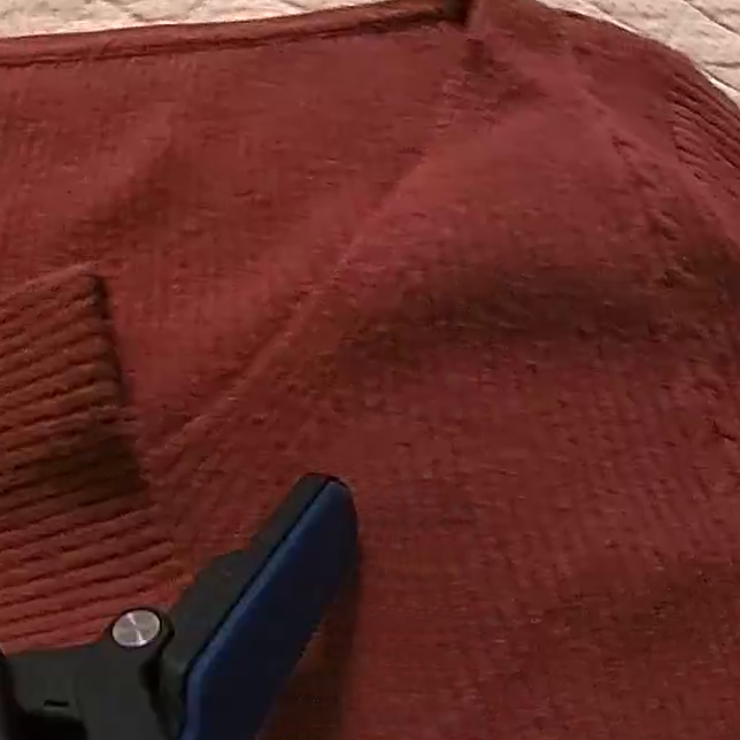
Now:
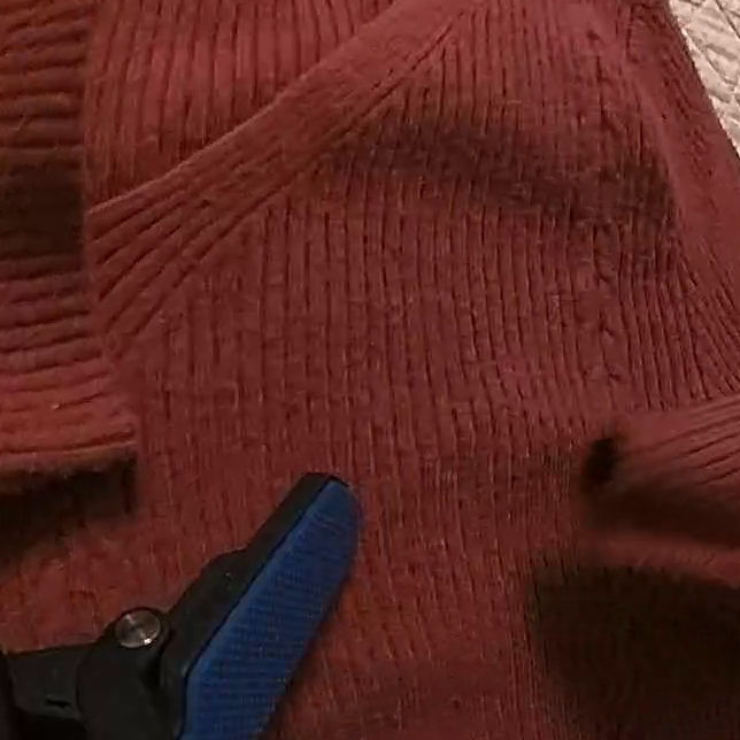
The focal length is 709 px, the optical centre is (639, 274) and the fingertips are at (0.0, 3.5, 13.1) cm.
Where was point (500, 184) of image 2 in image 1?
[556, 325]
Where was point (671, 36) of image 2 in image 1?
[719, 109]
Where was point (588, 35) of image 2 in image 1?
[615, 143]
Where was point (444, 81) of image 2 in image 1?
[460, 244]
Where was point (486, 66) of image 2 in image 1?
[505, 214]
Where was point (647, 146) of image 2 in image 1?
[710, 234]
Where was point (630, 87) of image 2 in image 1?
[673, 181]
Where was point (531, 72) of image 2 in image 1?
[557, 204]
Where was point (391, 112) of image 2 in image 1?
[414, 291]
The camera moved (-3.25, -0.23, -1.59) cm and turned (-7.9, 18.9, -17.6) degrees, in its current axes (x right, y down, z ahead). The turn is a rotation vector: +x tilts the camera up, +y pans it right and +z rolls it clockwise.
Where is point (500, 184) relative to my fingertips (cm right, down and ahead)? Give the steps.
Match in image 1: (556, 325)
Lens distortion: small
With the camera's turn undone = (556, 325) rotated by (7.9, -18.9, 17.6) degrees = (305, 159)
Shift in x = 305 − 500 = -195 px
Pixels from centre = 305 − 639 = -334 px
Depth = (focal length × move right − pixels from centre × move ahead) ÷ shift = (709 × (-3.25) − (-334) × (-1.59)) ÷ (-195) = (-2304.25 − 531.06) ÷ (-195) = -2835.31 ÷ (-195) = 14.5 cm
Right of the camera = (x − centre x) × depth ÷ focal length = (500 − 639) × 14.5 ÷ 709 = -2.8 cm
Down from the camera = (y − centre y) × depth ÷ focal length = (184 − 274) × 14.5 ÷ 709 = -1.8 cm
Offset = (right, down, depth) − fingertips = (-2.8, -1.8, 14.5) − (0.0, 3.5, 13.1) = (-2.8, -5.3, 1.4) cm
Is that point where the fingertips would close? no
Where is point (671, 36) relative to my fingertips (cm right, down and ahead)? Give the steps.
Match in image 1: (719, 109)
Lens distortion: small
With the camera's turn undone = (719, 109) rotated by (7.9, -18.9, 17.6) degrees = (549, -1)
Shift in x = 549 − 671 = -122 px
Pixels from centre = 549 − 639 = -90 px
Depth = (focal length × move right − pixels from centre × move ahead) ÷ shift = (709 × (-3.25) − (-90) × (-1.59)) ÷ (-122) = (-2304.25 − 143.1) ÷ (-122) = -2447.35 ÷ (-122) = 20.1 cm
Right of the camera ≈ 0.9 cm
Down from the camera ≈ -7.0 cm
Offset = (right, down, depth) − fingertips = (0.9, -7.0, 20.1) − (0.0, 3.5, 13.1) = (0.9, -10.5, 7.0) cm
Is that point where the fingertips would close? no
